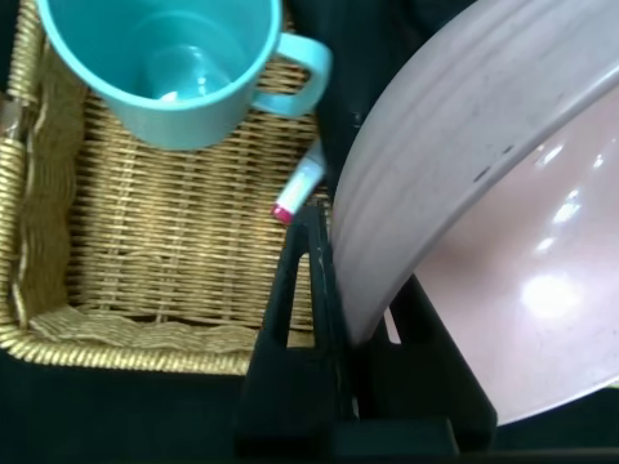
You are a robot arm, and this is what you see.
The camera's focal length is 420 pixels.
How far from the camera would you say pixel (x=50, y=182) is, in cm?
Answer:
Roughly 18.7 centimetres from the viewpoint.
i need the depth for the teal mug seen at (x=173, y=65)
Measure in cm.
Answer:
23.0 centimetres from the camera.
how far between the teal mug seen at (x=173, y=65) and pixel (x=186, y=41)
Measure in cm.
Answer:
Estimated: 1.5 centimetres.
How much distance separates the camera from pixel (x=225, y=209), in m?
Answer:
That's 0.230 metres.
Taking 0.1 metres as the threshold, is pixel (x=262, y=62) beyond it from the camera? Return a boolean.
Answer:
true
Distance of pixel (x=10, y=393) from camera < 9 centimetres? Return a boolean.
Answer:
false
